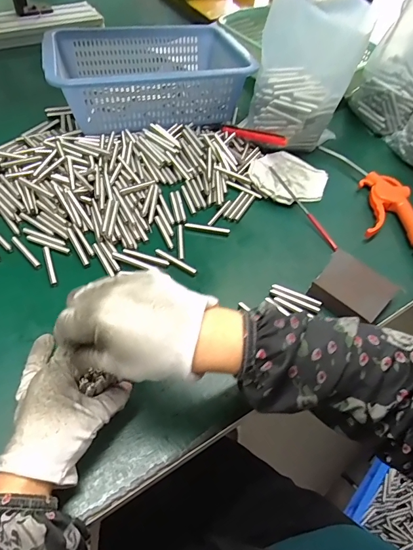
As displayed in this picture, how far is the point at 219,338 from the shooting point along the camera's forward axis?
0.820ft

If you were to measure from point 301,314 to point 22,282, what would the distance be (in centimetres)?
31.7

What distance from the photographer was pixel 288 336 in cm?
25.0

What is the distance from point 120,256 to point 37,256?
9.8 cm

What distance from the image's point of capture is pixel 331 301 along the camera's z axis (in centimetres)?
42.1

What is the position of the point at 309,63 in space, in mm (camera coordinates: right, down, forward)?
(153, -313, 557)

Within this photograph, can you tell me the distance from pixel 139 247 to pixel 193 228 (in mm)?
77

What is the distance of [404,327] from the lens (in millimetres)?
679

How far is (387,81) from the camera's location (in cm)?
65.1

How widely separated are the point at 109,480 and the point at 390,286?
0.367 metres

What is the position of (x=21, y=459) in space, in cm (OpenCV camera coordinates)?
(-12.9, 12.9, 26.2)

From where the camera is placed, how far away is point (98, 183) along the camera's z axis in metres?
0.491

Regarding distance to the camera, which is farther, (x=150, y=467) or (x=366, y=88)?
(x=366, y=88)

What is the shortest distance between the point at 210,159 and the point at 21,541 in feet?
1.603

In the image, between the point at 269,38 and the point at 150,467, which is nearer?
the point at 150,467

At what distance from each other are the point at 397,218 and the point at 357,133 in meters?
0.283

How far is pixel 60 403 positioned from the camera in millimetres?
287

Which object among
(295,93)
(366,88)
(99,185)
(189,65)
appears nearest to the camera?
(99,185)

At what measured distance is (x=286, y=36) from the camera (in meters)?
0.534

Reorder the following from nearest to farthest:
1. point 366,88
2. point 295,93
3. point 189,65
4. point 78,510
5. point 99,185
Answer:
point 78,510 → point 99,185 → point 295,93 → point 366,88 → point 189,65

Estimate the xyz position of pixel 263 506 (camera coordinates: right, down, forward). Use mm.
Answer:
(71, 289, 468)

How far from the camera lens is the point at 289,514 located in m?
0.467

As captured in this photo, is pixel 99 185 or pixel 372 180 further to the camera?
pixel 372 180
